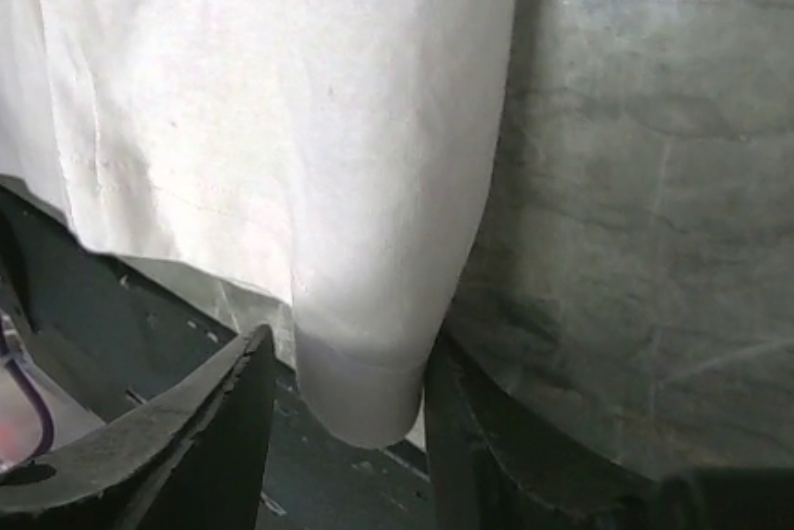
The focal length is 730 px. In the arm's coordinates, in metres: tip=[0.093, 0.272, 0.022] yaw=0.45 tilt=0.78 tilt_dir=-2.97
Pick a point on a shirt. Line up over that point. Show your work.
Shirt: pixel (250, 39)
Spot straight below the gripper: (347, 345)
Error right in the picture ≈ -0.031 m
Error up in the picture ≈ 0.054 m
Picture right, in the arm's axes = (cos(yaw), sin(yaw)) = (cos(0.45), sin(0.45)) = (0.900, 0.435)
Picture up, in the arm's axes = (-sin(yaw), cos(yaw)) = (-0.435, 0.900)
Move = error right × picture right + error up × picture up = -0.031 × (0.900, 0.435) + 0.054 × (-0.435, 0.900) = (-0.051, 0.035) m
Goal = tip + move = (0.093, 0.272) + (-0.051, 0.035) = (0.042, 0.307) m
Length of the move = √((-0.051)² + 0.035²) = 0.062 m
Lined up to begin with (within 0.02 m)? 0.062 ≥ 0.02, so no
